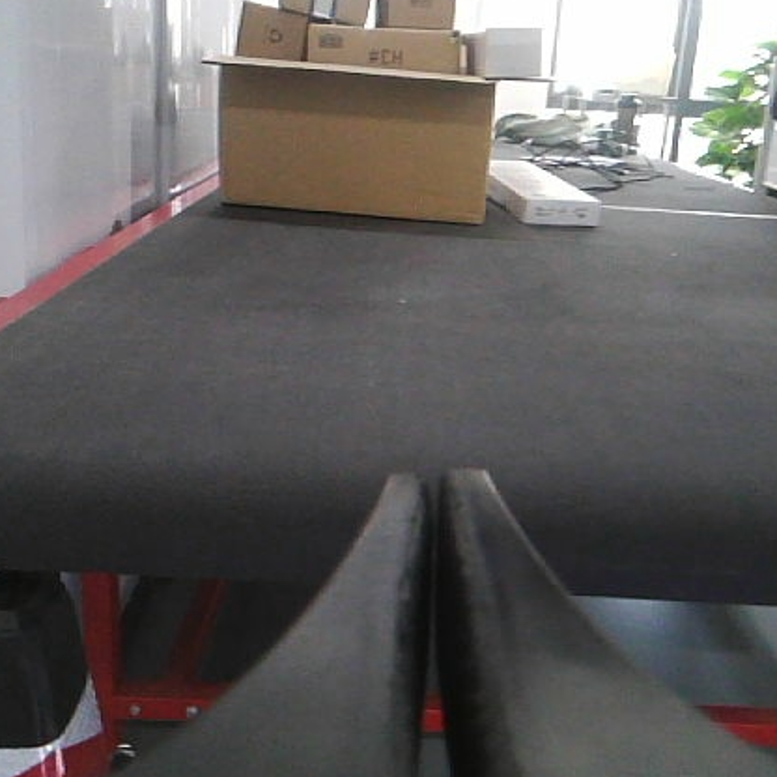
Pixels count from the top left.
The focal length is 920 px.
> the cardboard box seen at column 320, row 139, width
~0.24 m
> How long does the cardboard box seen at column 320, row 139 measure from end to end?
~0.44 m
> So how far away from us is the cardboard box seen at column 320, row 139 in this picture?
~1.50 m
